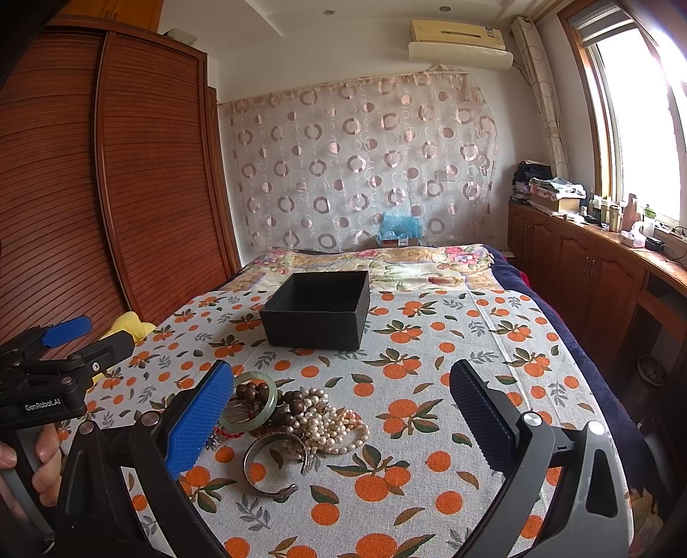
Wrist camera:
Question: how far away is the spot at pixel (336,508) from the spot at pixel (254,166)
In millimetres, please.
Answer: approx 2426 millimetres

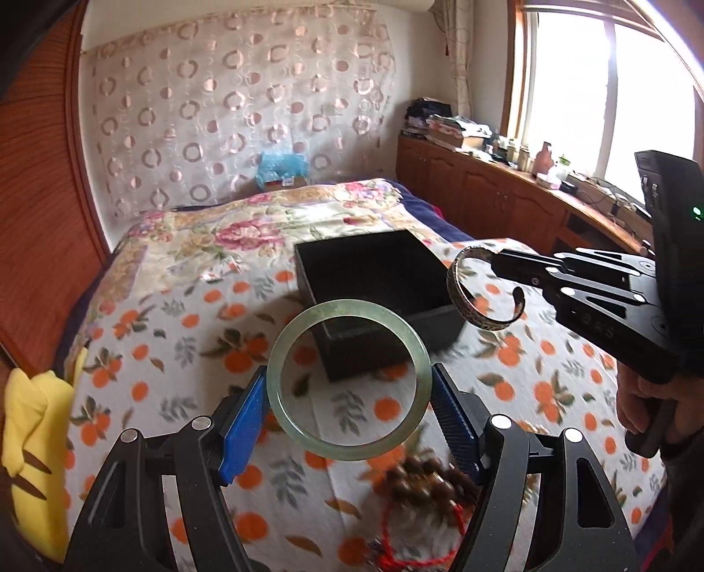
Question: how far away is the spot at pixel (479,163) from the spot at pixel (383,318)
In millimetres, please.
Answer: approx 1636 millimetres

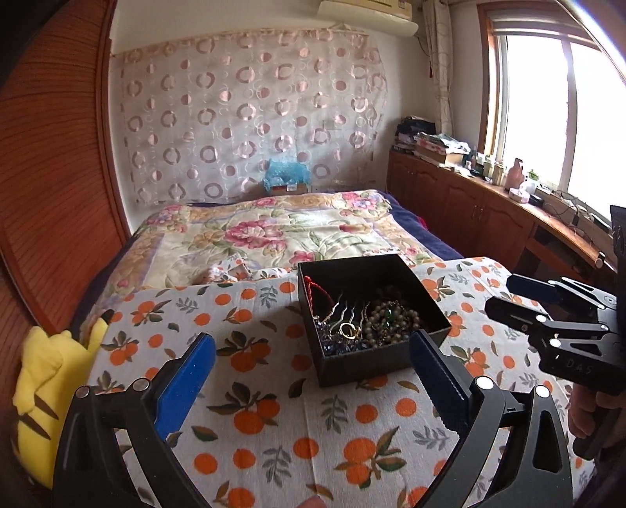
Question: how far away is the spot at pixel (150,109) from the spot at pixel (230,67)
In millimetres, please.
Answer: approx 717 millimetres

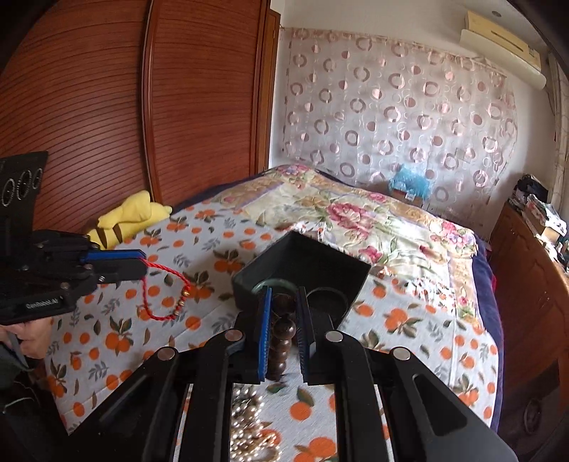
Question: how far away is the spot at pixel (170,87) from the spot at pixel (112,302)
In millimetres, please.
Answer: approx 865 millimetres

